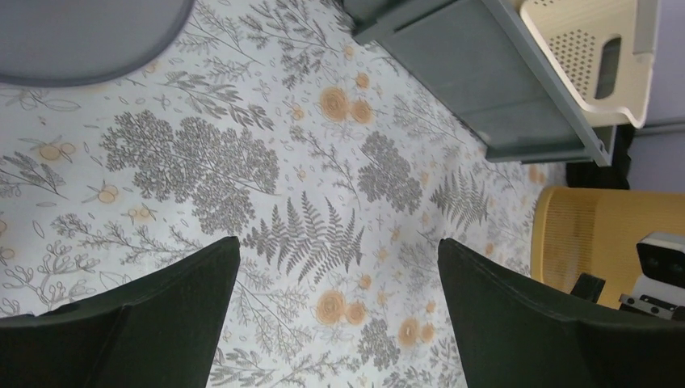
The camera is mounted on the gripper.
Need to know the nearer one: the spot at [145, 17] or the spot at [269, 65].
the spot at [145, 17]
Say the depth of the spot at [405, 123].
0.478 meters.
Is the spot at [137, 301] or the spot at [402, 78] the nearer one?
Looks like the spot at [137, 301].
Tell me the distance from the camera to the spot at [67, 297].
Looks like 0.262 meters.
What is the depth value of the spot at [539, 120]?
About 0.465 meters.
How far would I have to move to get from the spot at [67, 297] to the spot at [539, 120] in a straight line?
It comes to 0.547 meters.
